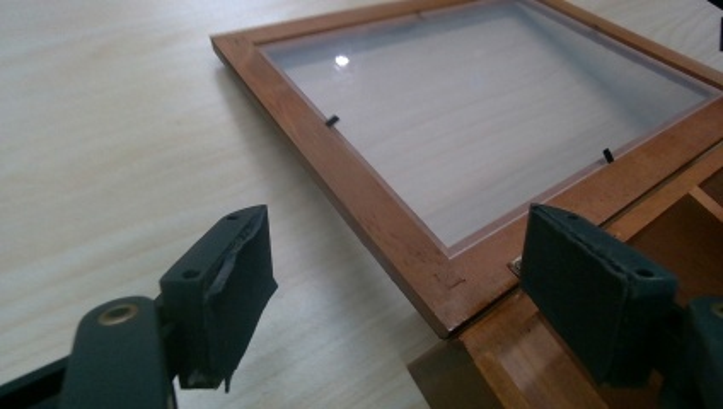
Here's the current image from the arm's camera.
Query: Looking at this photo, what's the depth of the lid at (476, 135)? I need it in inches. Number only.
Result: 8.8
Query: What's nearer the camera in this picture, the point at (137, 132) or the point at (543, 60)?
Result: point at (137, 132)
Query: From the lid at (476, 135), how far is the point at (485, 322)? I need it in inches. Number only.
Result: 6.1
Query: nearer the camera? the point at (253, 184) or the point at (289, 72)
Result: point at (253, 184)
